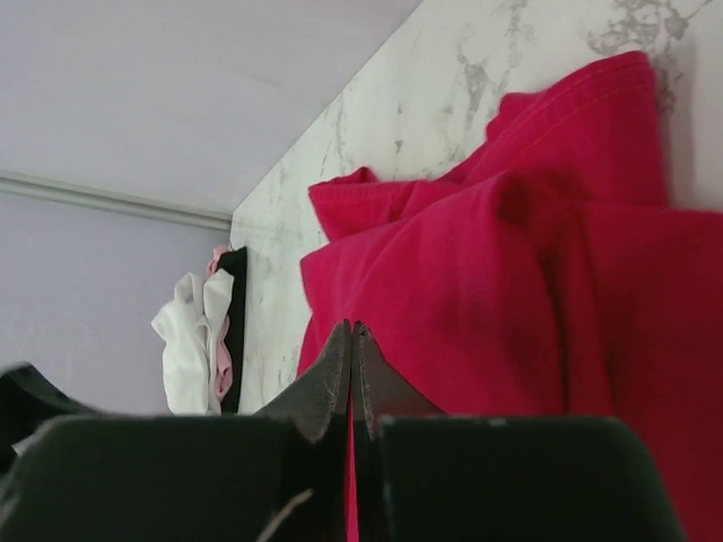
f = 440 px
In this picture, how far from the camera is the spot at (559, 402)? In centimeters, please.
12.2 centimeters
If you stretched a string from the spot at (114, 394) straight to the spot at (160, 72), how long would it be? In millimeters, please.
585 millimeters
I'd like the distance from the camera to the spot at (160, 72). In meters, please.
0.370 meters
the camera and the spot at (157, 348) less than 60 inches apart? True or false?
true
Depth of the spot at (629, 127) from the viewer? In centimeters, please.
12.4 centimeters
